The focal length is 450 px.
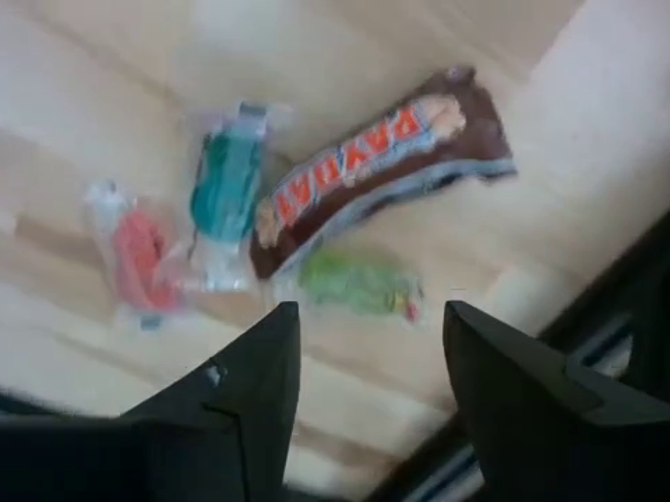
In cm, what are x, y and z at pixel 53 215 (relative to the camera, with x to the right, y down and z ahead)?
(-10.8, -1.4, 17.5)

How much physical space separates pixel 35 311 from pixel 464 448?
20.7 centimetres

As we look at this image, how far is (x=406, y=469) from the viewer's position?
0.257 metres

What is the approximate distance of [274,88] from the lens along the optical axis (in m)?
0.149

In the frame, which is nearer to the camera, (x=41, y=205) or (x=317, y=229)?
(x=317, y=229)

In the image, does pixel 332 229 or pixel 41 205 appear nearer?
pixel 332 229

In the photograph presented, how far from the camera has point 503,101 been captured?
15.0 cm

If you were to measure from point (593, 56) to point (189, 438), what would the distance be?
0.159 metres

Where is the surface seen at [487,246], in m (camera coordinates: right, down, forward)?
(0.061, -0.002, 0.179)

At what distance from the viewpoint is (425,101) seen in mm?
136

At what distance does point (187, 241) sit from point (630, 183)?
0.555 feet

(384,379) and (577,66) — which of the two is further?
(384,379)

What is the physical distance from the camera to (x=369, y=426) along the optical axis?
240mm

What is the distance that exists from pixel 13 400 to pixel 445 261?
0.227 m

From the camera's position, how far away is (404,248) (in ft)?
0.594

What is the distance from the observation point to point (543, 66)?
14.3cm

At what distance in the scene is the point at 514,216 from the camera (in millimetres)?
172

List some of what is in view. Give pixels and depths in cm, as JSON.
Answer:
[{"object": "brown-red bar", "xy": [377, 166], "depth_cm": 13.5}]
